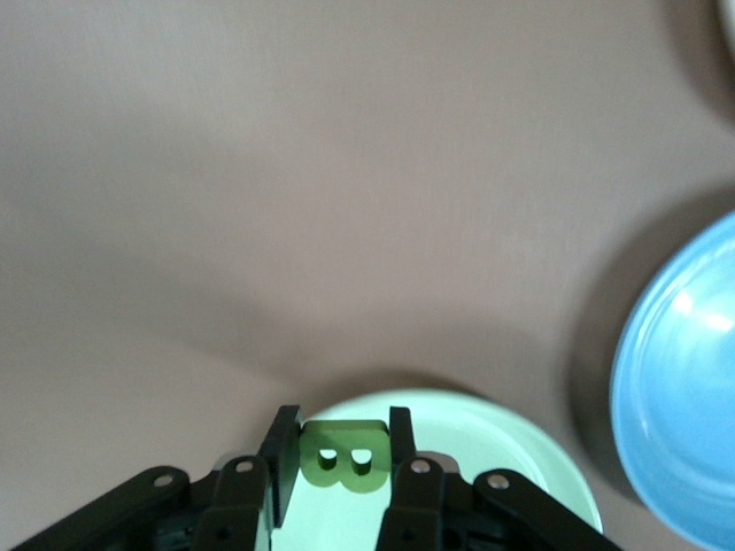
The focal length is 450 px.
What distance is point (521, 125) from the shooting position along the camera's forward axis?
22.0 centimetres

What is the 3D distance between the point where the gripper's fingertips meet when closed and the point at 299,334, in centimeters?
8.5

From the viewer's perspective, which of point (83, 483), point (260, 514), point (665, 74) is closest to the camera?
point (260, 514)

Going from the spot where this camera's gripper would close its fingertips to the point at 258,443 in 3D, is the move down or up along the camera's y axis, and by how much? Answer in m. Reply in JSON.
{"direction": "down", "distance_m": 0.029}

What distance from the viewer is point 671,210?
0.227m

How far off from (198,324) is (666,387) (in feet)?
0.816

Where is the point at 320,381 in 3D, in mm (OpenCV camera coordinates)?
(-27, 55, 242)

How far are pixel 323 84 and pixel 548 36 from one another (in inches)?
4.37

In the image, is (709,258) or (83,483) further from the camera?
(83,483)

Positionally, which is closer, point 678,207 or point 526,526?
point 526,526

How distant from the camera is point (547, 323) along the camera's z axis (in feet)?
0.776

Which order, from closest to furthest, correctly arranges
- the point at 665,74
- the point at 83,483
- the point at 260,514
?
the point at 260,514 < the point at 665,74 < the point at 83,483

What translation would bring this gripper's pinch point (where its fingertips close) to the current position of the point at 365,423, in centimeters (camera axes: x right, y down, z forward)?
(0.8, -1.4, -1.3)

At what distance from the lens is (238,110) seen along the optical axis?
8.60 inches

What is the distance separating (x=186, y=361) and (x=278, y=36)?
173 mm

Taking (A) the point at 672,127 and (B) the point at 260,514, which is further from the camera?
(A) the point at 672,127

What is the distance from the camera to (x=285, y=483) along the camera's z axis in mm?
133

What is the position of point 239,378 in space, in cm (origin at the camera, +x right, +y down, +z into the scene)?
(-7.2, 5.3, 24.2)

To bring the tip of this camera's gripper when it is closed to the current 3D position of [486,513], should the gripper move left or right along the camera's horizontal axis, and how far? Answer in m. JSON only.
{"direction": "right", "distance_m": 0.038}

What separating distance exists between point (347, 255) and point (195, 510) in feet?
0.473

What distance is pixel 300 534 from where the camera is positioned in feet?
0.821

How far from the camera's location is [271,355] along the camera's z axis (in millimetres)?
240

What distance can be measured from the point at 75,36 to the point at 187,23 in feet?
0.179

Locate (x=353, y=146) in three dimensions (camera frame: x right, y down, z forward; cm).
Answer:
(-0.9, -6.7, 22.1)

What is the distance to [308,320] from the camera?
236 millimetres

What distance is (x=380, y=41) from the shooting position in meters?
0.213

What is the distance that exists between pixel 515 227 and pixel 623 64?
9.3cm
